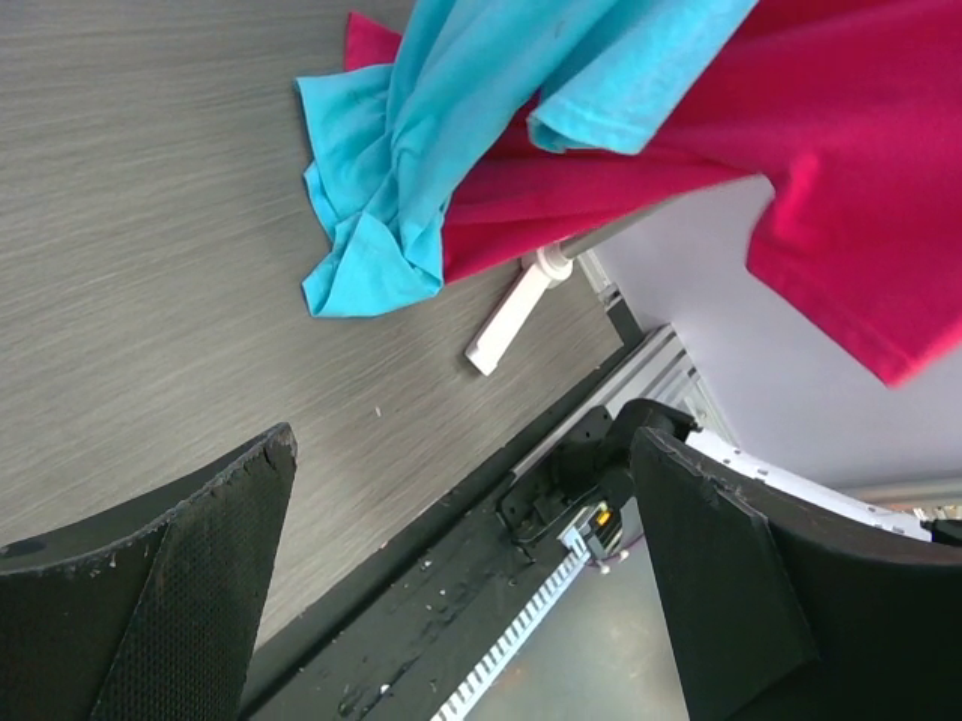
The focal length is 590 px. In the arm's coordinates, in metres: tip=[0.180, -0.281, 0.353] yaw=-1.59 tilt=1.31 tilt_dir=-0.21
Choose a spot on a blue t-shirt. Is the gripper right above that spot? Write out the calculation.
Blue t-shirt: pixel (423, 150)
Where the gripper would land: (185, 537)
Gap right in the image ≈ 0.111 m
Gap up in the image ≈ 0.310 m
Image right, in the arm's axes = (cos(yaw), sin(yaw)) = (cos(-1.59), sin(-1.59)) = (-0.019, -1.000)
Image up, in the arm's axes = (-sin(yaw), cos(yaw)) = (1.000, -0.019)
Move = gap right · image right + gap up · image up = 0.111 · (-0.019, -1.000) + 0.310 · (1.000, -0.019) = (0.308, -0.117) m
Target = tip + move = (0.180, -0.281) + (0.308, -0.117) = (0.488, -0.398) m
Length of the move = √(0.308² + (-0.117)²) = 0.329 m
Lined up (within 0.02 m)? 0.329 ≥ 0.02, so no
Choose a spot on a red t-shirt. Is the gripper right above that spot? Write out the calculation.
Red t-shirt: pixel (842, 167)
Where the gripper would land: (185, 537)
Gap right in the image ≈ 0.242 m
Gap up in the image ≈ 0.189 m
Image right, in the arm's axes = (cos(yaw), sin(yaw)) = (cos(-1.59), sin(-1.59)) = (-0.019, -1.000)
Image up, in the arm's axes = (-sin(yaw), cos(yaw)) = (1.000, -0.019)
Move = gap right · image right + gap up · image up = 0.242 · (-0.019, -1.000) + 0.189 · (1.000, -0.019) = (0.184, -0.246) m
Target = tip + move = (0.180, -0.281) + (0.184, -0.246) = (0.364, -0.527) m
Length of the move = √(0.184² + (-0.246)²) = 0.307 m
Lined up (within 0.02 m)? 0.307 ≥ 0.02, so no
